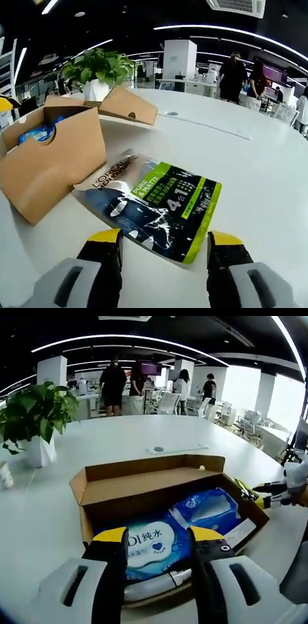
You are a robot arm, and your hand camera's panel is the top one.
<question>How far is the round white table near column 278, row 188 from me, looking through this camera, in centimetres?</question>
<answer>15.5 cm</answer>
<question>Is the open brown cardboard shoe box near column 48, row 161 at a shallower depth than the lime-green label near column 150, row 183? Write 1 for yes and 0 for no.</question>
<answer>1</answer>
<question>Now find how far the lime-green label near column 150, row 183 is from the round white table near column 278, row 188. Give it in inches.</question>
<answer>8.2 in</answer>
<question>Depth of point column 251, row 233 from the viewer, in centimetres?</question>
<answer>10.4 cm</answer>
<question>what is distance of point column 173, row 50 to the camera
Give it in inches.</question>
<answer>172.5 in</answer>
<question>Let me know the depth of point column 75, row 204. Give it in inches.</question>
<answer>5.7 in</answer>
